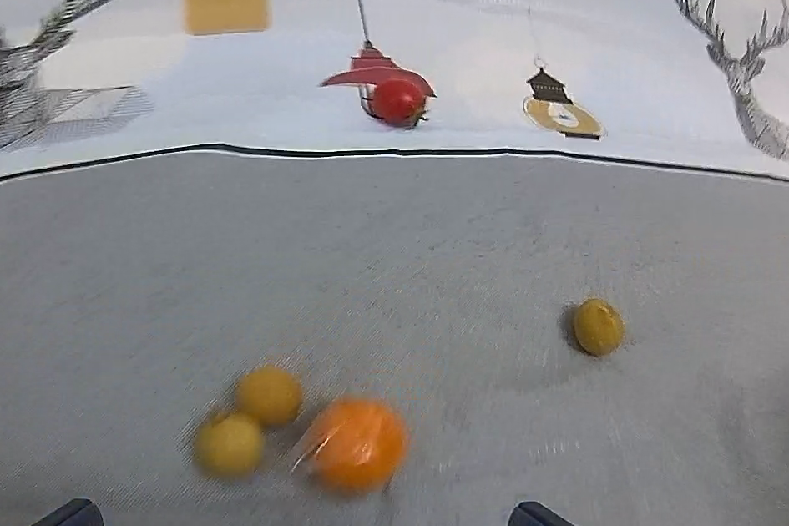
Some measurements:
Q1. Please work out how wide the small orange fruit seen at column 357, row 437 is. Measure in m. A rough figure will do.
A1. About 0.03 m

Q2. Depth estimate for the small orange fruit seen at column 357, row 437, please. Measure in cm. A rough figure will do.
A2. About 22 cm

